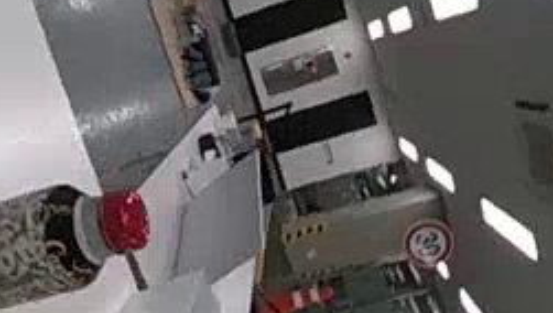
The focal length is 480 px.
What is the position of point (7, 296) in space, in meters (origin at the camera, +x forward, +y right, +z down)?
(0.262, -0.157, 0.082)

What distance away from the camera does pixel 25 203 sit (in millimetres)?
263

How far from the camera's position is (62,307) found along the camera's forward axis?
405mm

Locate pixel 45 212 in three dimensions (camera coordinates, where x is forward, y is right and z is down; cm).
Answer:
(25.6, -13.1, 3.2)

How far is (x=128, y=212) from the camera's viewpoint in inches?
10.64

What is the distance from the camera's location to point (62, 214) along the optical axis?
25.8 centimetres

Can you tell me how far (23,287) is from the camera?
0.257 metres

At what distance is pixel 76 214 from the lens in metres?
0.261

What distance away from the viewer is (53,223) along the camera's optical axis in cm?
25.4

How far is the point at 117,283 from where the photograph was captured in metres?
0.516

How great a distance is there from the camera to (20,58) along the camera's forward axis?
44.1 centimetres
